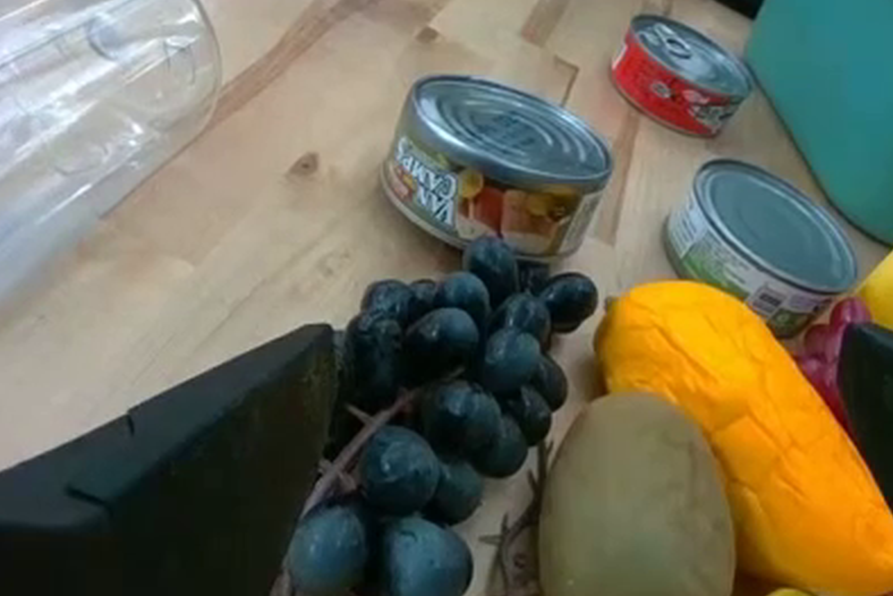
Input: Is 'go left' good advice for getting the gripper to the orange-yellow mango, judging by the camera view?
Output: no
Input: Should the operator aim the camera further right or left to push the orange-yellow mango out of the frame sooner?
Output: left
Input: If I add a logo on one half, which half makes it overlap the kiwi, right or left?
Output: right
